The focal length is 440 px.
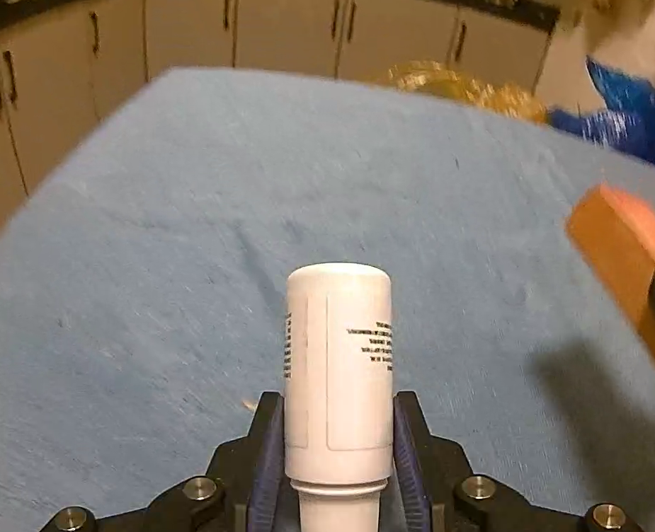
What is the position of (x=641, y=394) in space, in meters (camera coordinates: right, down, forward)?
(0.162, 0.064, 0.174)

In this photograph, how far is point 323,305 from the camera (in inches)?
4.11

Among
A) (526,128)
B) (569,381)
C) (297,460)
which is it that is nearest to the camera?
(297,460)

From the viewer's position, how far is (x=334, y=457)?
100 millimetres

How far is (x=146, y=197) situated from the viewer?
24.1cm

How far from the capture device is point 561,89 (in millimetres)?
1138

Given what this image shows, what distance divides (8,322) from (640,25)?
118.8 centimetres

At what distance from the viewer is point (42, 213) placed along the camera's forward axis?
0.720ft

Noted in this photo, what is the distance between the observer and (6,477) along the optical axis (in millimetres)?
111

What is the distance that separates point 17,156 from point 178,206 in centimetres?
95.3

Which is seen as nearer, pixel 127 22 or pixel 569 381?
pixel 569 381

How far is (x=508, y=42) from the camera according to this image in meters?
1.253

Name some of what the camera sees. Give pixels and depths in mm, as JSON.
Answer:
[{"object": "blue table", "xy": [131, 261], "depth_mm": 200}, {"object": "white bottle", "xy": [340, 374], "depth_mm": 102}]

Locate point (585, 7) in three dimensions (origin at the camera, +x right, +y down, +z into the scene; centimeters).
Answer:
(75.4, -78.5, 95.4)

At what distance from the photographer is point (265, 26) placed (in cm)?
131.2

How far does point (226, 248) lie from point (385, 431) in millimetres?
138

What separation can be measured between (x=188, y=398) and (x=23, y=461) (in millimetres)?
71

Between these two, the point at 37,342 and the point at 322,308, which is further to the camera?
the point at 37,342
